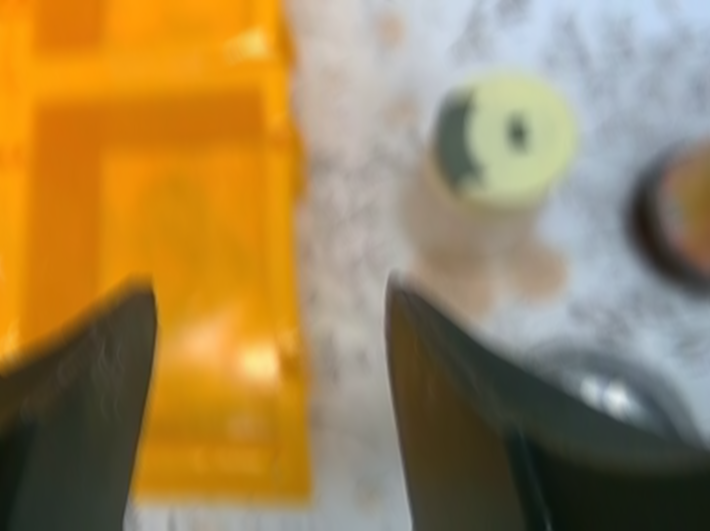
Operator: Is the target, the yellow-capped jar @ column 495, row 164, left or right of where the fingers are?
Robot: right
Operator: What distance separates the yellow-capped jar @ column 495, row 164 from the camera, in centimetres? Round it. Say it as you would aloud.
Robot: twenty-four centimetres
